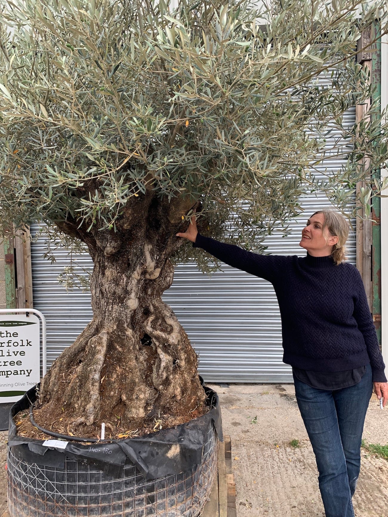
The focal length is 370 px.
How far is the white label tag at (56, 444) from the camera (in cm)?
237.7
